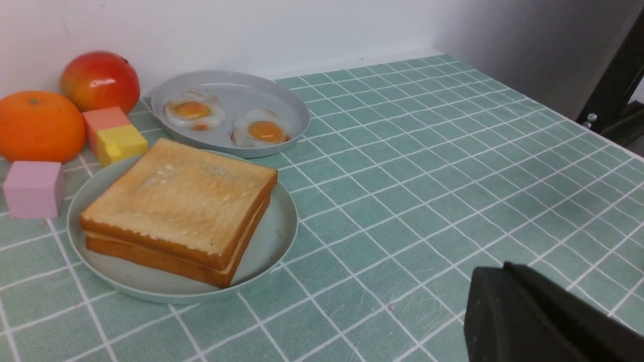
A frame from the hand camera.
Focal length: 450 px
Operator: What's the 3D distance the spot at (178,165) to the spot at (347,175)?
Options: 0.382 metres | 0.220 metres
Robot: 0.220 metres
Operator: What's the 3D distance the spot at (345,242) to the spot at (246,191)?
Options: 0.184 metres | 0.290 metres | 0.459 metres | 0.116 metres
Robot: 0.116 metres
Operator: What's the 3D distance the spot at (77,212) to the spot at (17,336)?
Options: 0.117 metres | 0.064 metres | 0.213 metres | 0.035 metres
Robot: 0.117 metres
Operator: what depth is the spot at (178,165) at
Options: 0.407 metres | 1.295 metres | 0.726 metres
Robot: 0.407 metres
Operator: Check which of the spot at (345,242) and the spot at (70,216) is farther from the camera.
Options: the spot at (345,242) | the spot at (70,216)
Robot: the spot at (345,242)
